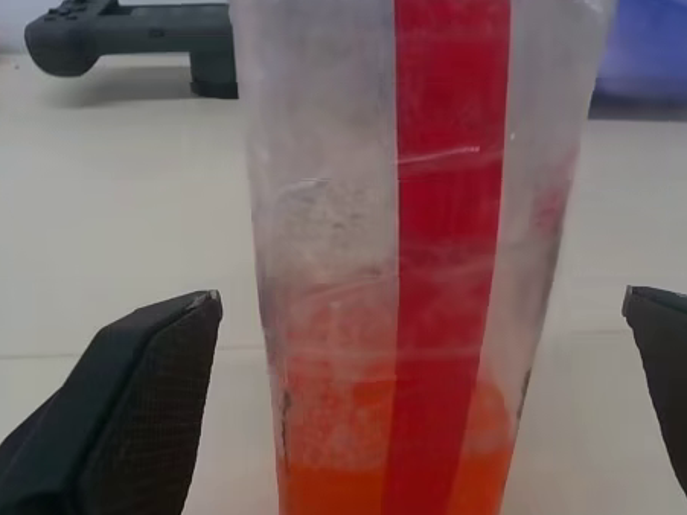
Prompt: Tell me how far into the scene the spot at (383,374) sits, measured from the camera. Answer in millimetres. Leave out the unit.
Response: 89

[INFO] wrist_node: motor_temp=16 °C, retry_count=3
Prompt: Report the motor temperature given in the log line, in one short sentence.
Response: The motor temperature is 16 °C.

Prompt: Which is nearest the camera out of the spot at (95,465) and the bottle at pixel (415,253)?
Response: spot at (95,465)

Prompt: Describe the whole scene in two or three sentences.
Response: A clear, plastic-looking object with a red vertical stripe and an orange lower part fills the middle of the view, between two dark gripper fingers. Behind it is a pale surface, with a dark object at the top left and something blue at the top right.

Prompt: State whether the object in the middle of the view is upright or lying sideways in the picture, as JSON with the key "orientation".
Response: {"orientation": "upright"}

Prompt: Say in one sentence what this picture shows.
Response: The picture shows a close-up of a see-through object with red and orange colouring, seen between dark gripper fingers over a pale surface.

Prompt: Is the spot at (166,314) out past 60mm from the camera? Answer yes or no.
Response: Yes.

